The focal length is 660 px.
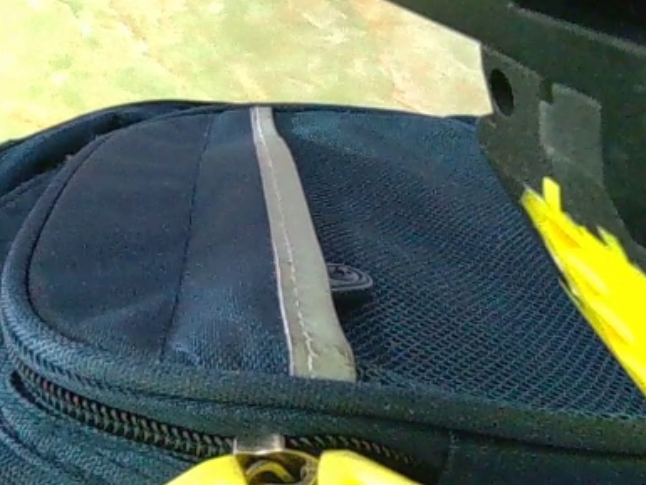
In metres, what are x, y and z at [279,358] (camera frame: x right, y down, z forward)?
(-0.007, 0.019, 0.106)

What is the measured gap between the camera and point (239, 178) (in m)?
0.167

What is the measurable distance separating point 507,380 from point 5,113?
13.32 inches

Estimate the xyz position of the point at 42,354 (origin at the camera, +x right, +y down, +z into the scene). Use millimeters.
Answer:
(-46, 19, 105)

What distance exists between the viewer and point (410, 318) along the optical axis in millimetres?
127

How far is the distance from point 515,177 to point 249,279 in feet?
0.188

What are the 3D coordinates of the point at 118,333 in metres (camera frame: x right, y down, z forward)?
(-0.036, 0.016, 0.112)

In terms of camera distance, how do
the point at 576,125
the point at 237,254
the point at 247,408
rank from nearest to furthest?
1. the point at 576,125
2. the point at 247,408
3. the point at 237,254

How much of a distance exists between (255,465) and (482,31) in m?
0.063

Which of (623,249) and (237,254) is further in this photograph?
(237,254)

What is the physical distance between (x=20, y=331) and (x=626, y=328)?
9.4 centimetres

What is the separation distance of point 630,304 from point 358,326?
54mm

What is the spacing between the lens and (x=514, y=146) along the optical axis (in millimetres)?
82

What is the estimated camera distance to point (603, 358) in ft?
0.397

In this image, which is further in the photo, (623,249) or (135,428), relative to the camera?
(135,428)

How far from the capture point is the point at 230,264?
13.2cm

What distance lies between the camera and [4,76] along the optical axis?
14.86 inches

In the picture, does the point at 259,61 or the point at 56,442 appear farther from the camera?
the point at 259,61

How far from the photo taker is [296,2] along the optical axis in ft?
1.579

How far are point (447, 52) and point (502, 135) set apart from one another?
0.413m

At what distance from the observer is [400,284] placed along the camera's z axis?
136 millimetres

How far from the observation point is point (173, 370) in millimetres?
98

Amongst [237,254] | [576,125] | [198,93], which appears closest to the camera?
[576,125]
